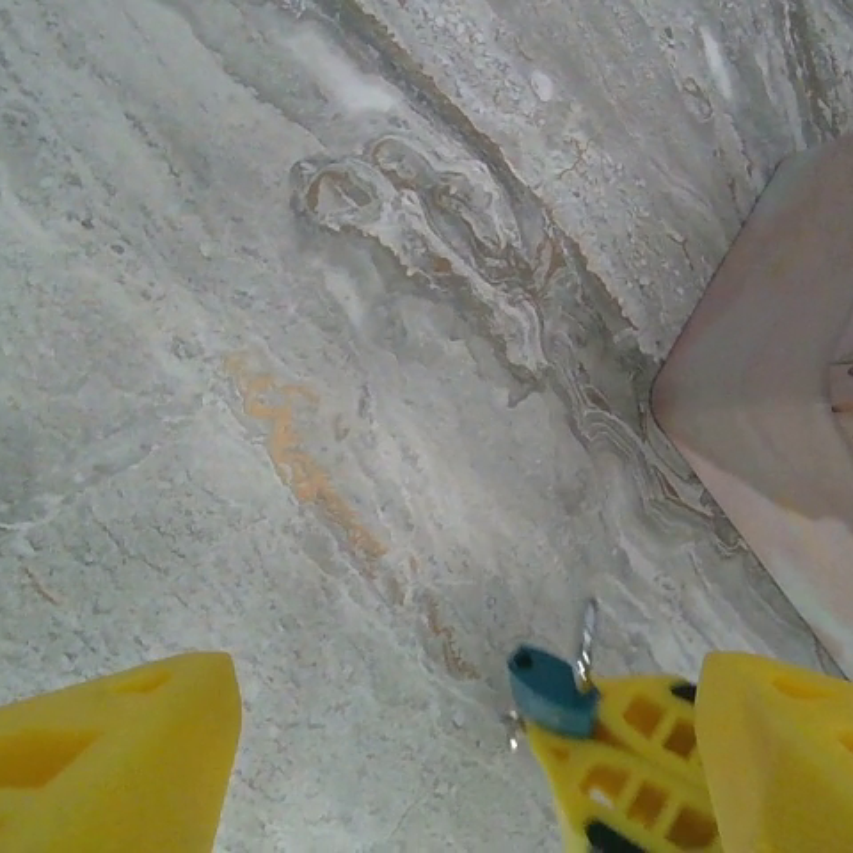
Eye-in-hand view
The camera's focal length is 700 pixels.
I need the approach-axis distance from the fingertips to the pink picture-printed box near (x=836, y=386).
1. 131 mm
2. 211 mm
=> 1. 131 mm
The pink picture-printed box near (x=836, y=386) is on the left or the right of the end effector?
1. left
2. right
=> 2. right
